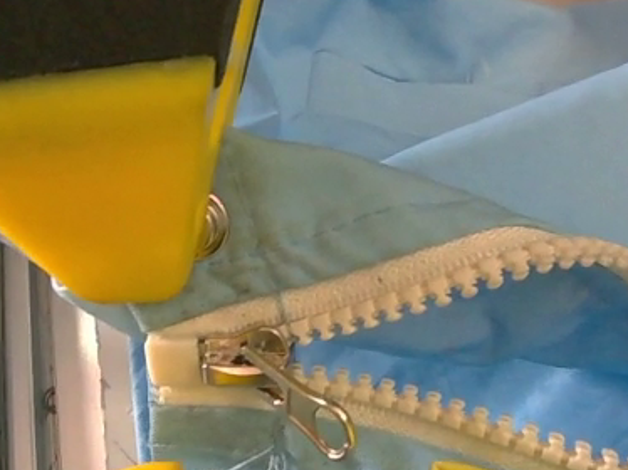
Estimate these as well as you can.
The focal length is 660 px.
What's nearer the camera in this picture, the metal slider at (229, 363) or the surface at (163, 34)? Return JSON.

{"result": "surface at (163, 34)"}

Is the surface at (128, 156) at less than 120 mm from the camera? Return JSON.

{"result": true}

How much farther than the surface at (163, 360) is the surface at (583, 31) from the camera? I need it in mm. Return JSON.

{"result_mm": 180}

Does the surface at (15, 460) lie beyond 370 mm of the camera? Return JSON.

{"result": false}

